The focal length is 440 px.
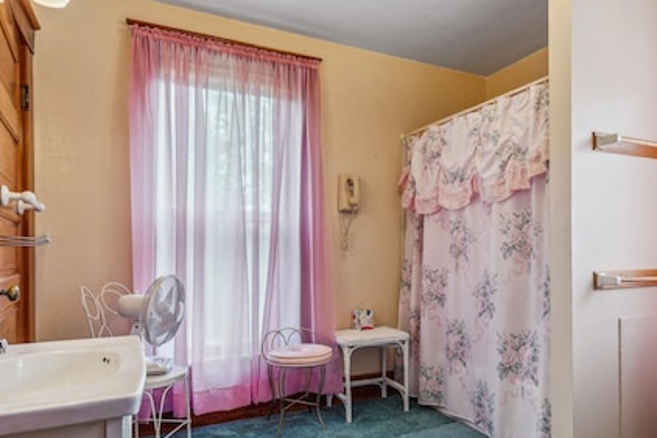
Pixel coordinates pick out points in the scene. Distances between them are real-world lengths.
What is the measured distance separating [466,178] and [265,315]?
1576 millimetres

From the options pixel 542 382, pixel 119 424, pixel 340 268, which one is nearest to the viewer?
pixel 119 424

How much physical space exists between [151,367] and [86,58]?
1781 mm

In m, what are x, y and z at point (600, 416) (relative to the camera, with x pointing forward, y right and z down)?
(1.78, 1.23, 0.90)

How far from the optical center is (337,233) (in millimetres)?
3255

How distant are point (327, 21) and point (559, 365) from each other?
2503 millimetres

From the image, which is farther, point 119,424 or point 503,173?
point 503,173

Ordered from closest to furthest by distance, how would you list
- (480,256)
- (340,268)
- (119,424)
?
(119,424)
(480,256)
(340,268)

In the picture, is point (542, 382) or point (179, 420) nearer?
point (542, 382)

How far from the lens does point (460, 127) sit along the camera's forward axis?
2.76 m

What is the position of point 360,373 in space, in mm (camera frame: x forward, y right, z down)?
(3208, 250, 1152)

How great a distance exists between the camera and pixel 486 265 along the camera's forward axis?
251 centimetres

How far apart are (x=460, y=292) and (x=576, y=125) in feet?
4.21

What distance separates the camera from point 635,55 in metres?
2.01

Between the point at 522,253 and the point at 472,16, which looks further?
the point at 472,16

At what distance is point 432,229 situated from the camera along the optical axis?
303cm

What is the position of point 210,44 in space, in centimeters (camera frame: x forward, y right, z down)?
(295, -70, -108)

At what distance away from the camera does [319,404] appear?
9.88 feet

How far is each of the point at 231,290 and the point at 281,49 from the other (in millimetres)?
1668

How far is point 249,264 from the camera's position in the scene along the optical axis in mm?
2932

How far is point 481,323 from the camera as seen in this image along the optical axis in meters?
2.51

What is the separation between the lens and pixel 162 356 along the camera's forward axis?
2.70 metres

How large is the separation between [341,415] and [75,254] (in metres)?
1.86
